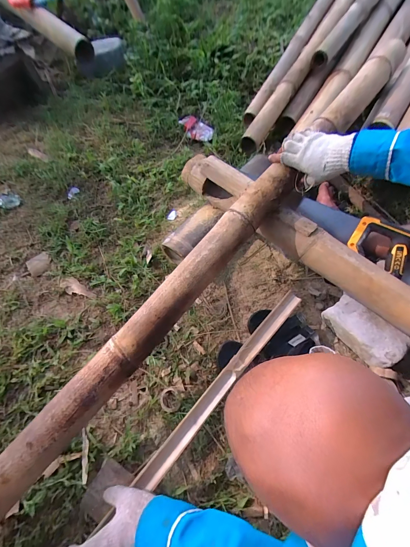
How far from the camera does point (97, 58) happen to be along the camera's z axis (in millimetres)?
1309

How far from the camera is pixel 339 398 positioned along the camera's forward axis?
158mm

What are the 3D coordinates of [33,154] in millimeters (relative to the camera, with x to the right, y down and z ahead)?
(-656, -454, 1038)

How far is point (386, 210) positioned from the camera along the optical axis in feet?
2.737

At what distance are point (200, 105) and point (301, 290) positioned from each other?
816 millimetres

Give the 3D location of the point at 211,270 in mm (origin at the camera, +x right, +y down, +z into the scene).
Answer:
(13, -5, 544)

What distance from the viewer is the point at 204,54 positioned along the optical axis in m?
1.072

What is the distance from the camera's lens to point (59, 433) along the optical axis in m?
0.455

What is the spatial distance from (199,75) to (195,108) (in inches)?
5.34

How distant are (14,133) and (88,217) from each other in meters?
0.608

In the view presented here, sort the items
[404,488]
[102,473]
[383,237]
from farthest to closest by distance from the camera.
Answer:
[383,237] → [102,473] → [404,488]

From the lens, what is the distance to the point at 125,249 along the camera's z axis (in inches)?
32.37

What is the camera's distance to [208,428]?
2.010 ft

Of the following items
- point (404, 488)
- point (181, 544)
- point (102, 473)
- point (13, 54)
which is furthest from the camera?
point (13, 54)

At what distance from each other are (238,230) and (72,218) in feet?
1.948

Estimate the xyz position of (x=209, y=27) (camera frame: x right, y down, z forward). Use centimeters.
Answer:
(2.0, -101.2, 111.3)

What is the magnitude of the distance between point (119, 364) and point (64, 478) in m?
0.311

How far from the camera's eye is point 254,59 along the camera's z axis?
103.0 cm

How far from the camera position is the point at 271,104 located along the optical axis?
79.1 cm

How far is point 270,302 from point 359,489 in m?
0.604

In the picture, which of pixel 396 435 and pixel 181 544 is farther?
pixel 181 544

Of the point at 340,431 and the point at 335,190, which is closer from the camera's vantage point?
the point at 340,431

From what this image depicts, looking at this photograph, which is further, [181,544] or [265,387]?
[181,544]
